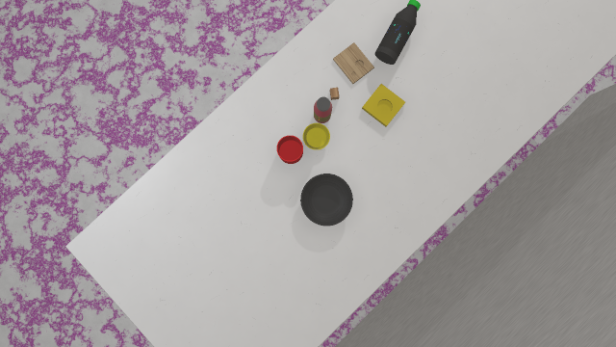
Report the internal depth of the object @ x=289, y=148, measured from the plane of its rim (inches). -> 2.0 in.
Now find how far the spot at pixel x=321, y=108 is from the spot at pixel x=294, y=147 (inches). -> 5.6 in.
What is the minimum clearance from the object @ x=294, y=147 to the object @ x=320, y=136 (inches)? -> 0.3 in.
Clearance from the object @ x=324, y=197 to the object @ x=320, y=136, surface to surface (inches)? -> 2.4 in.
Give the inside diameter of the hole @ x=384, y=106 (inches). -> 1.5 in.
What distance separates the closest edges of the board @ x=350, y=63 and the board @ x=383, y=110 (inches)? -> 1.7 in.
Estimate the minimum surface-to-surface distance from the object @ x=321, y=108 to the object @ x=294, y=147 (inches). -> 2.6 in.
